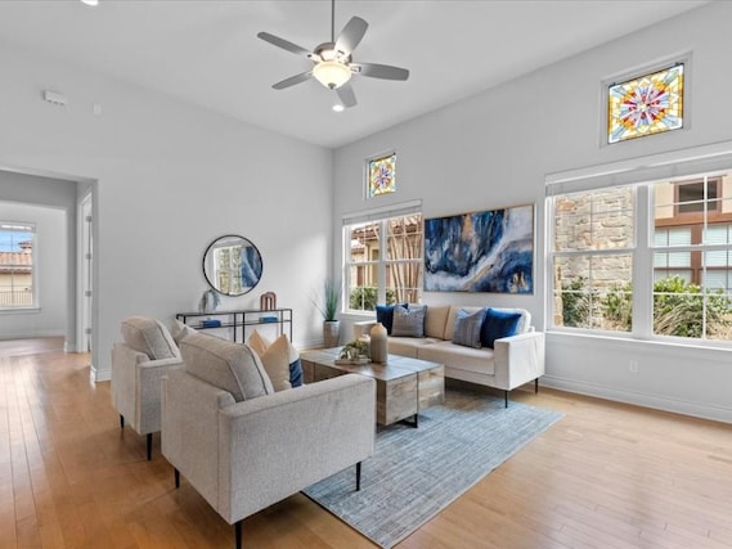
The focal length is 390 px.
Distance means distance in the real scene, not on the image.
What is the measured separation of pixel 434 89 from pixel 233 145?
2948 mm

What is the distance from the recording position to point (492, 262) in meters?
4.77

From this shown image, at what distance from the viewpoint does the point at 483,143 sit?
16.0 feet

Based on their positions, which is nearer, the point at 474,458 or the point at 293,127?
the point at 474,458

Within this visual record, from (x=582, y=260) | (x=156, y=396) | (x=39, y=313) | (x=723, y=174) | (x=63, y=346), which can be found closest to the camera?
(x=156, y=396)

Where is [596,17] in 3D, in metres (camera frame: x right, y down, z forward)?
(2.04, -2.28, 3.50)

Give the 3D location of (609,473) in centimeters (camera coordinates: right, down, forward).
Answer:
(152, 125, 248)

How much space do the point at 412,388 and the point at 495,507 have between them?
1.10m

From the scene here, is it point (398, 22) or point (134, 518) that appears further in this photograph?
point (398, 22)

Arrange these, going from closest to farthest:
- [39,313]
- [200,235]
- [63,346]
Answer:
[200,235] < [63,346] < [39,313]

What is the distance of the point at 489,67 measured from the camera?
4314 mm

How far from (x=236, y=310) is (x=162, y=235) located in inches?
56.9

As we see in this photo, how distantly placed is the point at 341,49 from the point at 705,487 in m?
3.70

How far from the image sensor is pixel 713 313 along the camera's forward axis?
11.4 feet

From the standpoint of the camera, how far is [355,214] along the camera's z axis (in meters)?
6.60

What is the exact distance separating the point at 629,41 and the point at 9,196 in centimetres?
793

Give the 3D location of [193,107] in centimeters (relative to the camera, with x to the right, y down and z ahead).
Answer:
(-234, -227, 528)

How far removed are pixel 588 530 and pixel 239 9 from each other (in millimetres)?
4393

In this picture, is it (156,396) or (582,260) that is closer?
(156,396)

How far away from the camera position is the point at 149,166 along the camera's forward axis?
16.2 feet

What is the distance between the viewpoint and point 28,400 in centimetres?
375

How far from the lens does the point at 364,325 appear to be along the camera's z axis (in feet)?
16.3

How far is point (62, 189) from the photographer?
6.16 metres
